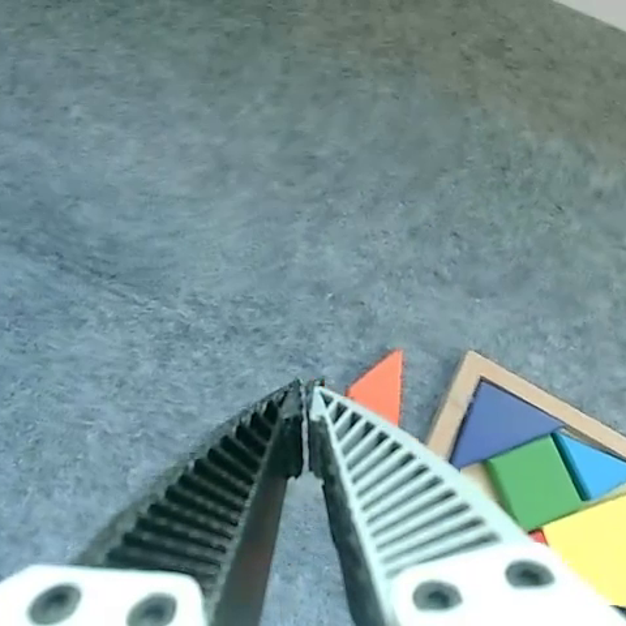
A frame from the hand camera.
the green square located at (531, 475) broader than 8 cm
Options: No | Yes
No
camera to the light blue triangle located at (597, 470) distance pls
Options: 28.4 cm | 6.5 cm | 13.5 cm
28.4 cm
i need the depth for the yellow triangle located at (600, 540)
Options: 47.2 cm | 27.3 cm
27.3 cm
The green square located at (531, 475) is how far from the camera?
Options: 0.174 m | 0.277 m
0.277 m
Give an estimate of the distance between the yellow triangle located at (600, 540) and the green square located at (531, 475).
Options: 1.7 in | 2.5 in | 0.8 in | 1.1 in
1.7 in
